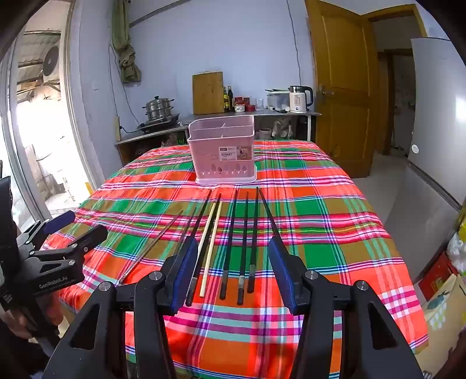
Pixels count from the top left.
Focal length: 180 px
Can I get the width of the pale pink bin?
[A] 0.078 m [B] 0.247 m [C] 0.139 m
C
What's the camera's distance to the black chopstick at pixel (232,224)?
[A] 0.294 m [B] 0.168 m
A
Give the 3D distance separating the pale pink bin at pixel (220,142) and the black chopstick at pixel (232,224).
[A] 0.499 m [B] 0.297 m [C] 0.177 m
C
